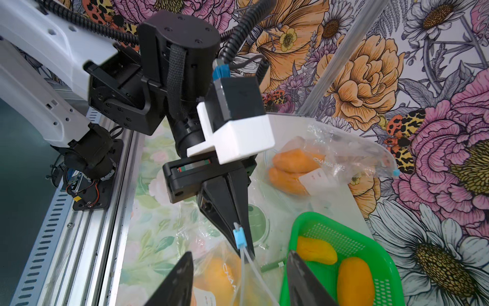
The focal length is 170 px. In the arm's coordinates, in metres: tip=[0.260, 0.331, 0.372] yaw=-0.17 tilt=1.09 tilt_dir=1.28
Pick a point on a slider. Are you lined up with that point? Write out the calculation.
Slider: pixel (240, 237)
Where the gripper would land, going straight down: (203, 280)
Gap right in the image ≈ 0.012 m
Gap up in the image ≈ 0.021 m
Image right, in the arm's axes = (cos(yaw), sin(yaw)) = (cos(-0.17), sin(-0.17)) = (0.986, -0.169)
Image up, in the arm's axes = (-sin(yaw), cos(yaw)) = (0.169, 0.986)
Move = gap right · image right + gap up · image up = 0.012 · (0.986, -0.169) + 0.021 · (0.169, 0.986) = (0.015, 0.019) m
Target = tip + move = (0.260, 0.331) + (0.015, 0.019) = (0.275, 0.350) m
Distance to move = √(0.015² + 0.019²) = 0.024 m
Lined up (within 0.02 m)? 0.024 ≥ 0.02, so no
